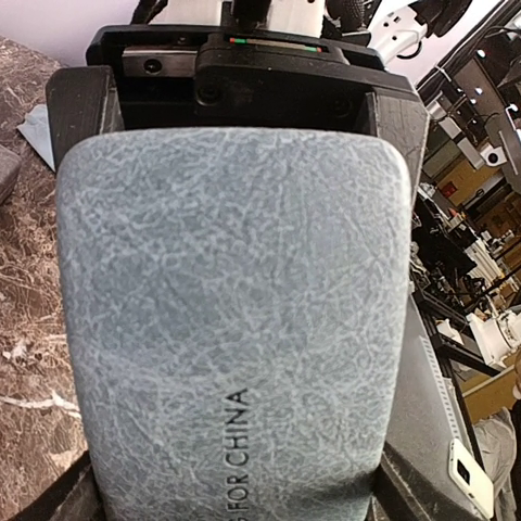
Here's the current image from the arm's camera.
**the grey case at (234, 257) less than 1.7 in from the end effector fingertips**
no

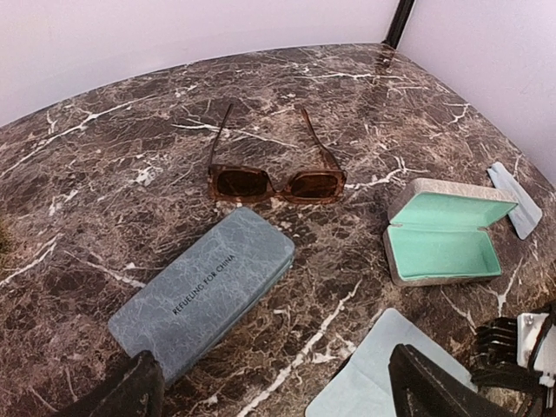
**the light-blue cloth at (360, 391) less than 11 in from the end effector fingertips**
yes

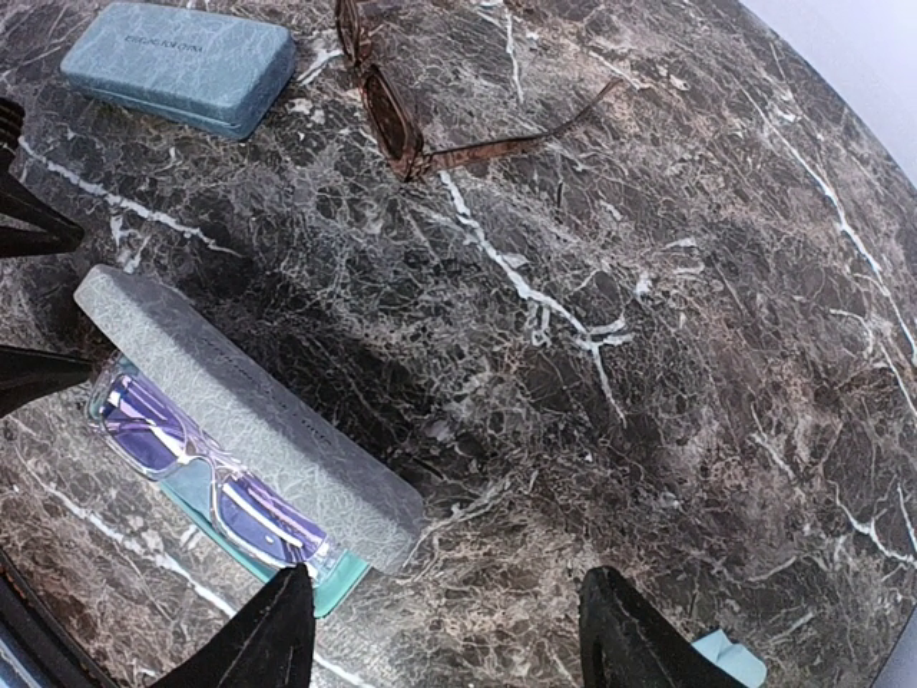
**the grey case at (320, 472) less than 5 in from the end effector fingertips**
yes

